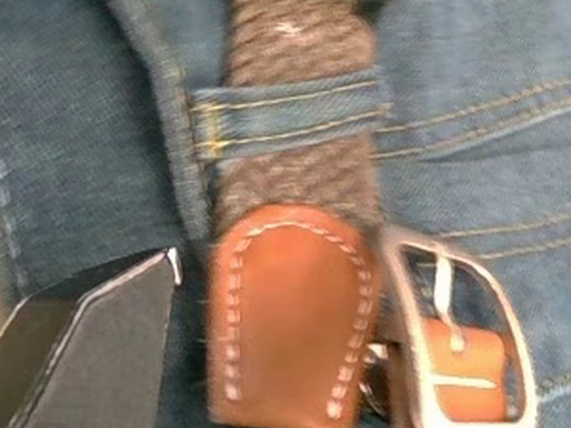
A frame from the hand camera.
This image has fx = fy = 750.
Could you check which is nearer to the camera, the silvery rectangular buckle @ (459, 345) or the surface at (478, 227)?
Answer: The silvery rectangular buckle @ (459, 345).
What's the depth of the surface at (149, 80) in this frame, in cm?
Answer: 12.5 cm.
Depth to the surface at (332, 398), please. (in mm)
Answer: 114 mm.
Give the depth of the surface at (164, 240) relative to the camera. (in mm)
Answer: 120 mm.
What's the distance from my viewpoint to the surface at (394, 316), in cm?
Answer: 11.6 cm.
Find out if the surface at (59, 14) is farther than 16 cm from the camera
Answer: Nope.
